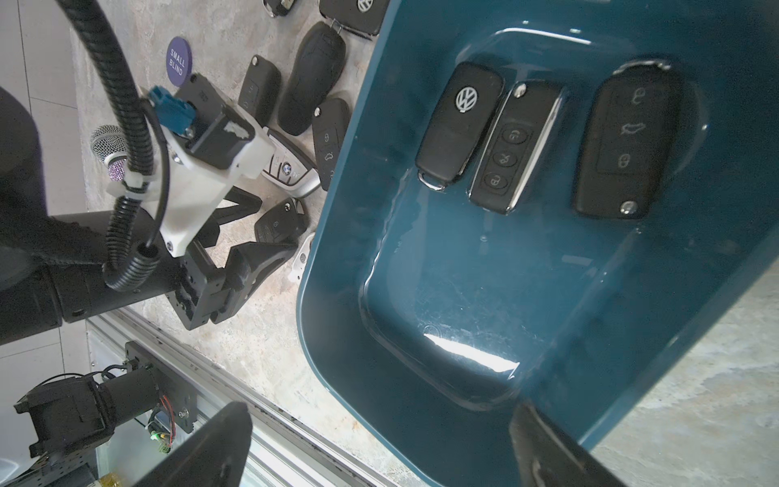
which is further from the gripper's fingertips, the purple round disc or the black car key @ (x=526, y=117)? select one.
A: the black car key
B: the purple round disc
B

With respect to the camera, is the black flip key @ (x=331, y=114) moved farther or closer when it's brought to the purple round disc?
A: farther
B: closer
A

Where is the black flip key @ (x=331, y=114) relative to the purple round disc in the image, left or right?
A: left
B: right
B

